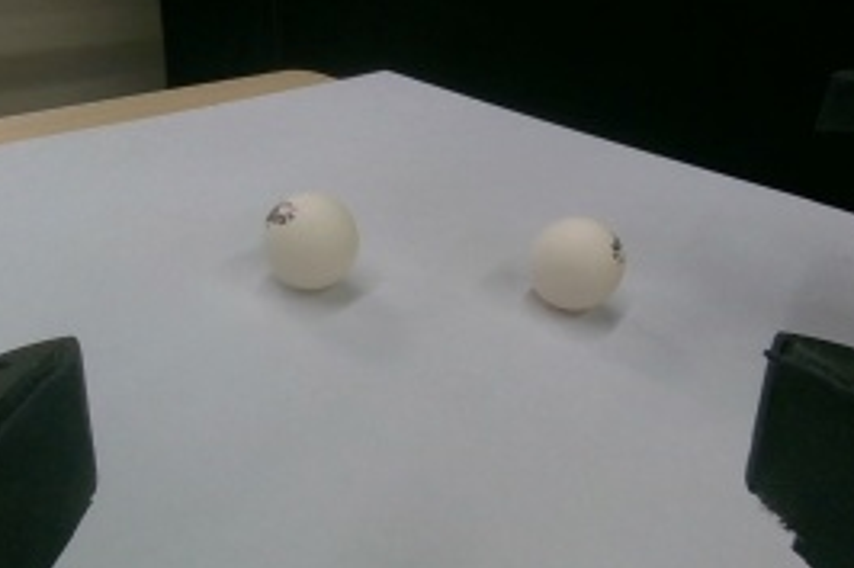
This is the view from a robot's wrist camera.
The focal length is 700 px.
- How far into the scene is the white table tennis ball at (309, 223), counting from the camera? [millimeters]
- I'd estimate 272 millimeters.
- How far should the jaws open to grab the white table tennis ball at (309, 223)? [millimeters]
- 36 millimeters
